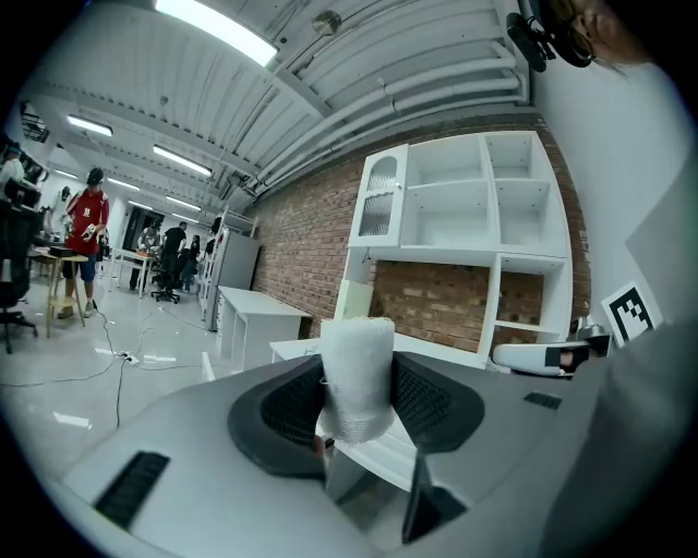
the spot at column 435, row 190 camera depth: 69.0cm
lens-to-spot at column 470, row 329 distance: 71.8cm
Distance (the spot at column 324, row 251, the spot at column 308, row 403): 146.3cm
more distant: the spot at column 308, row 403 or the spot at column 481, row 215: the spot at column 481, row 215
